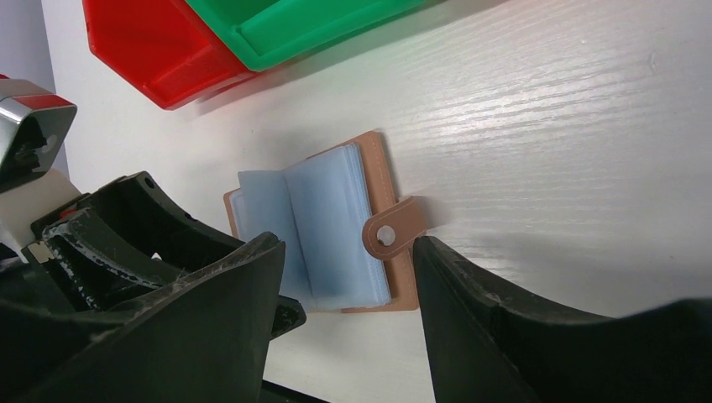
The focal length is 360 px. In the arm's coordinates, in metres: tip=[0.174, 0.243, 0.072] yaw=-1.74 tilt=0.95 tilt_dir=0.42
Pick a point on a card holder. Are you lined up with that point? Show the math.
Card holder: pixel (394, 226)
Going straight down, the gripper lands at: (416, 223)
Error right in the picture ~ -0.010 m
Error up in the picture ~ -0.003 m
Picture right, in the arm's axes = (cos(yaw), sin(yaw)) = (cos(-1.74), sin(-1.74)) = (-0.168, -0.986)
Picture up, in the arm's axes = (-sin(yaw), cos(yaw)) = (0.986, -0.168)
Move = error right * picture right + error up * picture up = -0.010 * (-0.168, -0.986) + (-0.003) * (0.986, -0.168) = (-0.001, 0.010) m
Goal = tip + move = (0.174, 0.243) + (-0.001, 0.010) = (0.173, 0.253) m
Length of the move = sqrt((-0.001)**2 + 0.010**2) = 0.010 m
Lined up (within 0.02 m)? 0.010 < 0.02, so yes
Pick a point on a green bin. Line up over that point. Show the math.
Green bin: pixel (268, 29)
Going straight down, the gripper lands at: (416, 223)
Error right in the picture ~ -0.074 m
Error up in the picture ~ 0.104 m
Picture right, in the arm's axes = (cos(yaw), sin(yaw)) = (cos(-1.74), sin(-1.74)) = (-0.168, -0.986)
Picture up, in the arm's axes = (-sin(yaw), cos(yaw)) = (0.986, -0.168)
Move = error right * picture right + error up * picture up = -0.074 * (-0.168, -0.986) + 0.104 * (0.986, -0.168) = (0.115, 0.055) m
Goal = tip + move = (0.174, 0.243) + (0.115, 0.055) = (0.289, 0.298) m
Length of the move = sqrt(0.115**2 + 0.055**2) = 0.127 m
Lined up to begin with (within 0.02 m)? 0.127 >= 0.02, so no
